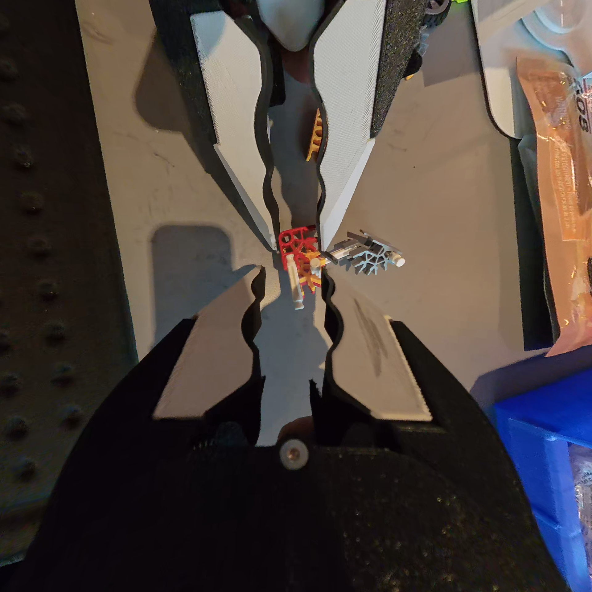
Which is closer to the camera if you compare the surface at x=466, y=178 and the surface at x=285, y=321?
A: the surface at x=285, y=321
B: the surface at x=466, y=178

A

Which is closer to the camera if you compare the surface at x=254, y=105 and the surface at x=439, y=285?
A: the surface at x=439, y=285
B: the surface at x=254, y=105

B

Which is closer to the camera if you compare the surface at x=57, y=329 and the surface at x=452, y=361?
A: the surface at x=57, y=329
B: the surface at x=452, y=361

A

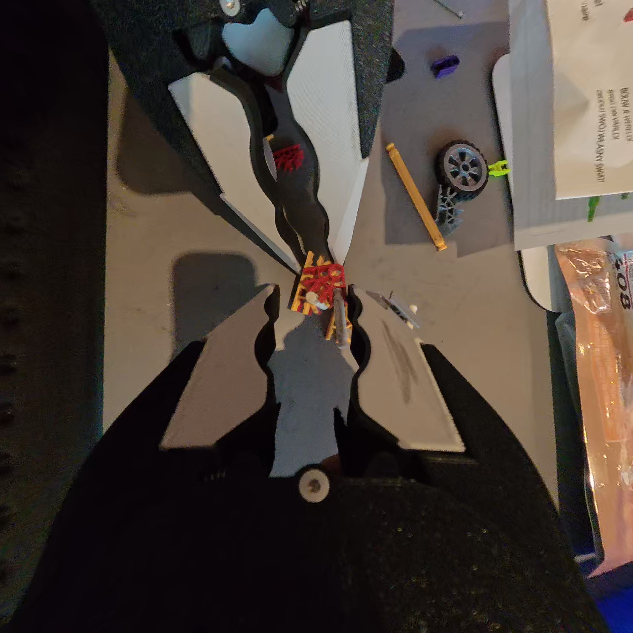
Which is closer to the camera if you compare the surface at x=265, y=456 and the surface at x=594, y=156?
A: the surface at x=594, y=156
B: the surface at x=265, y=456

A

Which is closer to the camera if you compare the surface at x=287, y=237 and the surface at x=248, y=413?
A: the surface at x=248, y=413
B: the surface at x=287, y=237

A

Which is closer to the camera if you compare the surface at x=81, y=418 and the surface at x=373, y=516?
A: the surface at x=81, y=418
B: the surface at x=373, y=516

B

